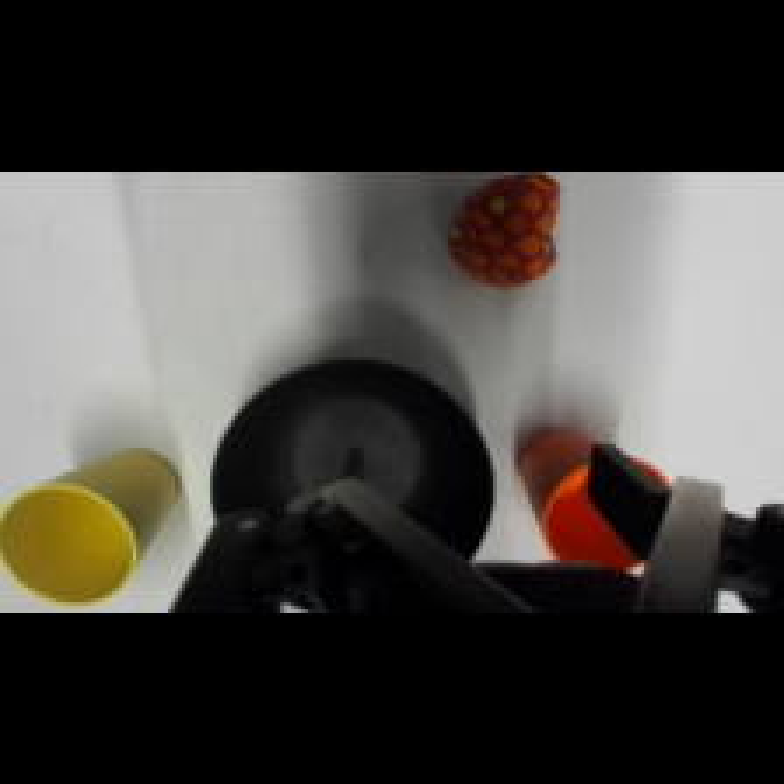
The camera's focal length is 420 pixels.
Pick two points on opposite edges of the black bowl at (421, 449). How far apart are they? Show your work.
True size ≈ 16.0 cm
Edge pixels: (232, 428), (491, 472)
Size in pixels = √((491 − 232)² + (472 − 428)²) = 263 px
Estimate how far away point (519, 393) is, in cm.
31.3
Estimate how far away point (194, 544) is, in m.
0.333
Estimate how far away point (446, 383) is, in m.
0.309
